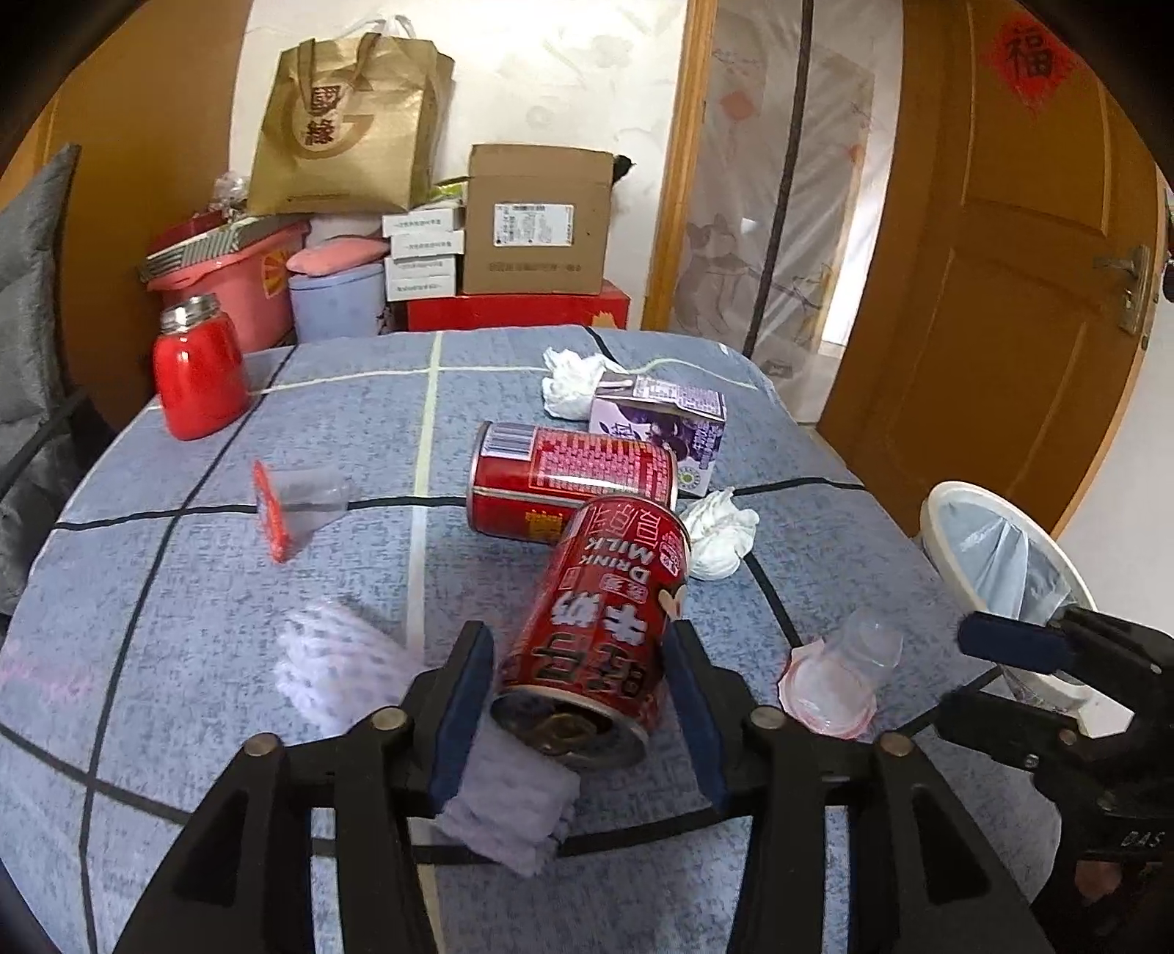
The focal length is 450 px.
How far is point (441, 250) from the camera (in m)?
0.611
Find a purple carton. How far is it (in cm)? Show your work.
Location: (682, 419)
Edges: (591, 412), (719, 446)
Size in pixels = √((719 − 591)² + (446 − 412)²) = 132 px
Actual size ≈ 6.9 cm
Distance = focal length × actual size / size in pixels = 450 × 6.9 / 132 = 23.5 cm
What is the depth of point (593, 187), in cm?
60.2
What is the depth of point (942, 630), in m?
0.181
